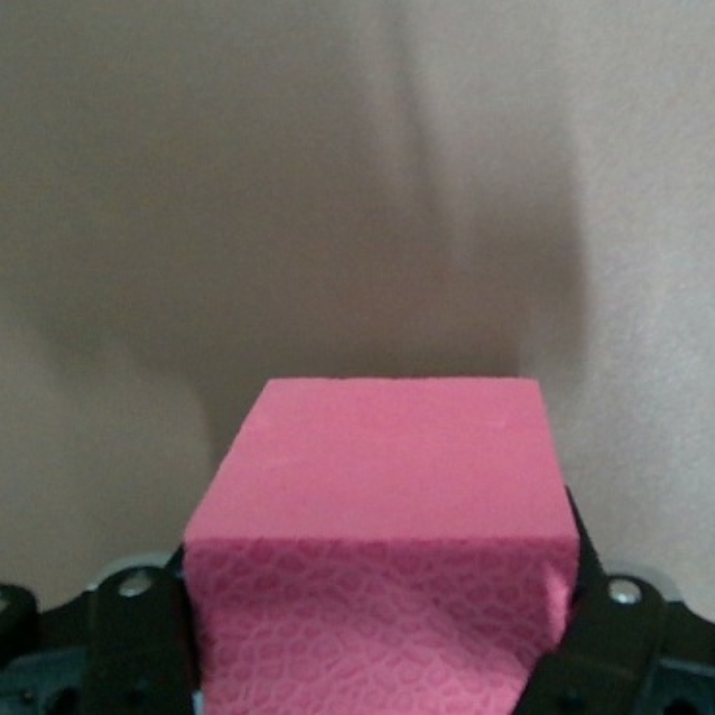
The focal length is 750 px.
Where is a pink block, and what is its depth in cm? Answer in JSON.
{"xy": [383, 540], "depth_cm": 10.9}
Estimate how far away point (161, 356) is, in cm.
18.1
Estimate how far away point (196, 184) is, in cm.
17.3
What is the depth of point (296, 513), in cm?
11.5
